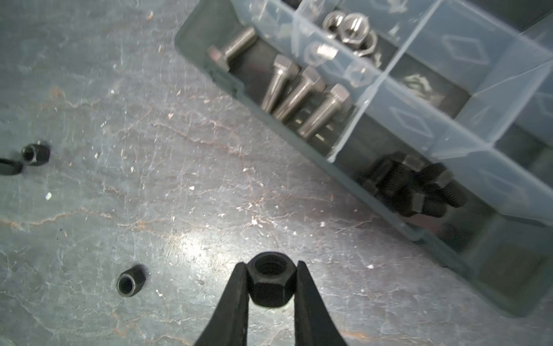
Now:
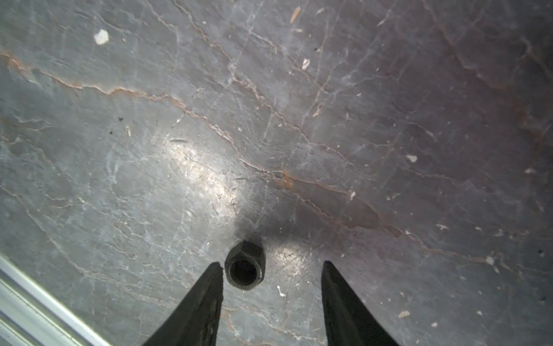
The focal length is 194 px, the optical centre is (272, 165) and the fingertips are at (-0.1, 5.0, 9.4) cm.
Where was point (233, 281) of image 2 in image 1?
[122, 294]
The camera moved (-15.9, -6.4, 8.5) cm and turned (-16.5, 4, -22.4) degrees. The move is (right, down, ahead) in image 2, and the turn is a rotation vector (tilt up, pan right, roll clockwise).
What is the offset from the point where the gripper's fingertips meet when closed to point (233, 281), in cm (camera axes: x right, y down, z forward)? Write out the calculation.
In image 1: (122, 294)
Lens distortion: small
Corrected for the turn = (122, 294) rotated by (16.5, -4, 22.4) degrees = (88, 168)
Parallax in x = 88 - 233 = -145 px
Pixels from centre = 88 - 272 = -184 px
Depth = (focal length * move right - pixels from centre * move ahead) / parallax = (194 * (-15.9) - (-184) * 8.5) / (-145) = (-3084.6 - (-1564)) / (-145) = -1520.6 / (-145) = 10.5 cm
Right of the camera ~ -2.1 cm
Down from the camera ~ 5.9 cm
From the fingertips = (right, down, depth) - fingertips = (-2.1, 5.9, 10.5) - (-0.1, 5.0, 9.4) = (-2.0, 0.9, 1.1) cm
Between the fingers? maybe
